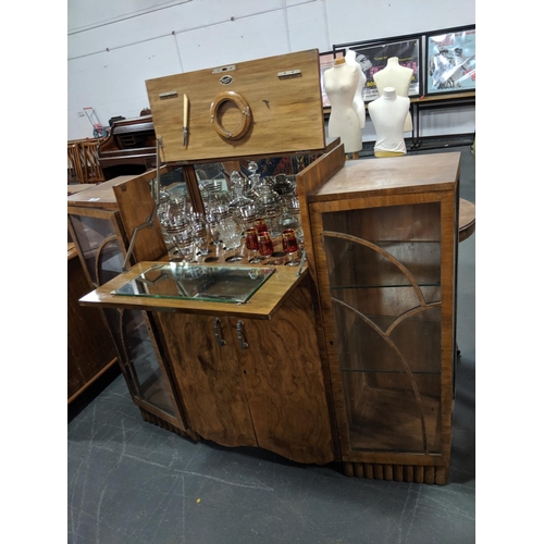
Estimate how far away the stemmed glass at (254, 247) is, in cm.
156.7
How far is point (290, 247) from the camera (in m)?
1.489
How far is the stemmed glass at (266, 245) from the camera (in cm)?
152.2
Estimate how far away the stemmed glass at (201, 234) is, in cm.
172.6
